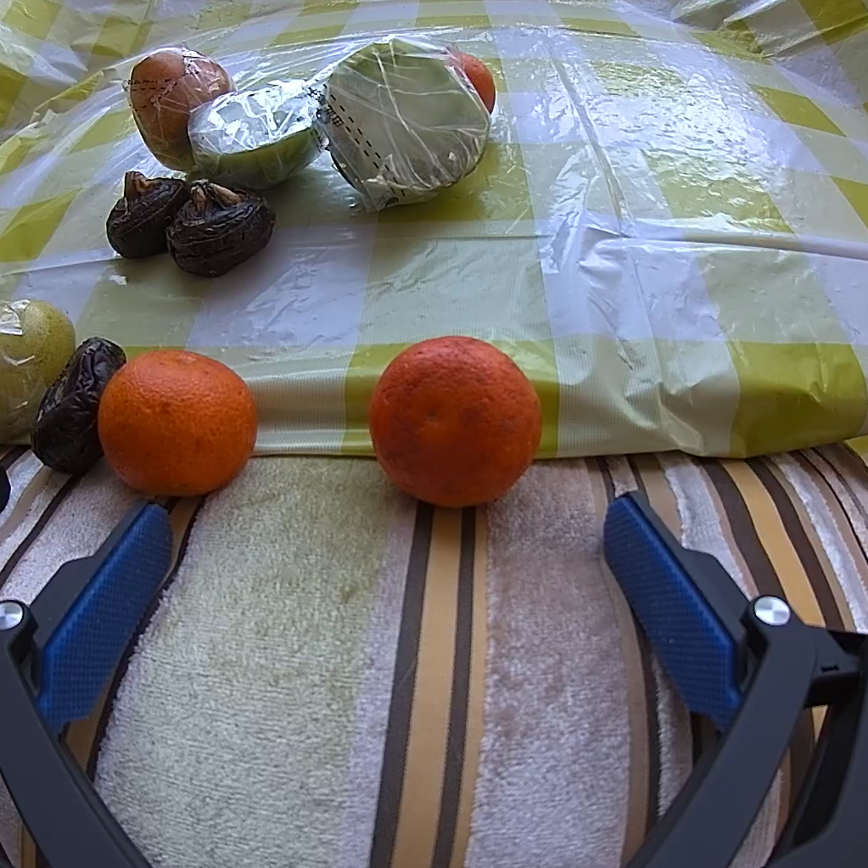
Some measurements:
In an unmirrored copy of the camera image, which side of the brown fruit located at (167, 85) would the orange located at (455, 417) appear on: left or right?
Right

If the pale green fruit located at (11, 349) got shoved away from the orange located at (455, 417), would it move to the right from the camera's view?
No

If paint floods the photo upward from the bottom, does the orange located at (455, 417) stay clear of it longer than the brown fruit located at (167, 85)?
No

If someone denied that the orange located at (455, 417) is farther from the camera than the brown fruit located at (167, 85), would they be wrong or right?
Right

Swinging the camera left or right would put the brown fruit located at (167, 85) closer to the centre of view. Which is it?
Left

